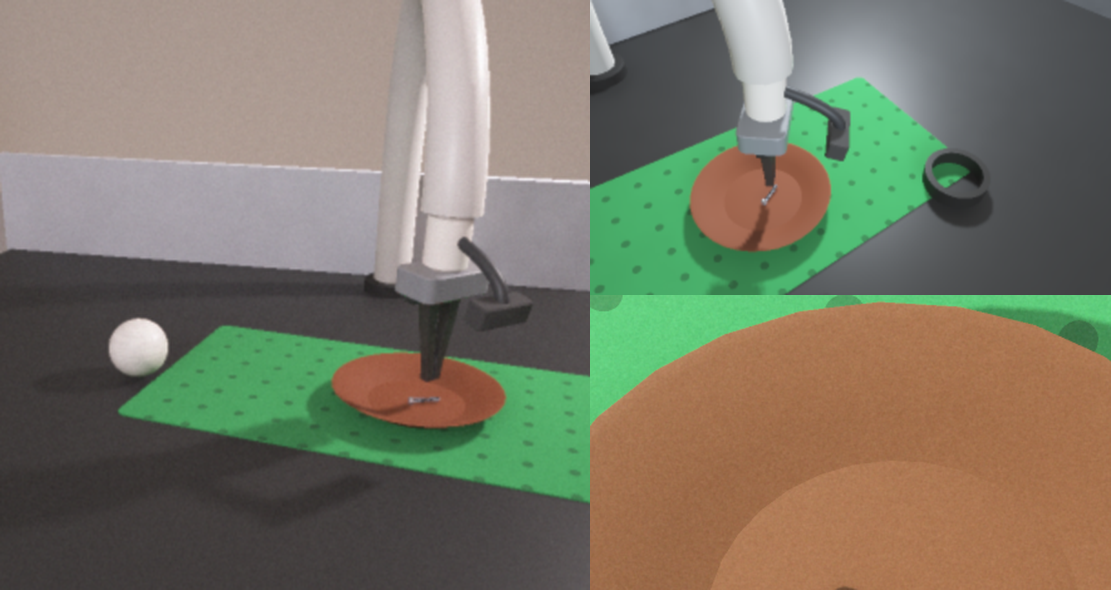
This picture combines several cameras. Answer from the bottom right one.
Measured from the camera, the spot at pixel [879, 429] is 0.121 metres away.
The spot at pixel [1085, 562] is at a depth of 0.129 metres.
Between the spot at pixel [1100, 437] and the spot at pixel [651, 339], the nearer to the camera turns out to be the spot at pixel [1100, 437].
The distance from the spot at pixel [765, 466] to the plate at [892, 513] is 0.035 metres.
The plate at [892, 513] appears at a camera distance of 0.132 metres.
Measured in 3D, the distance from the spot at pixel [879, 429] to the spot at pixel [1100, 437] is 0.052 metres.
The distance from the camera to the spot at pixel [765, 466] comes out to 0.127 metres.
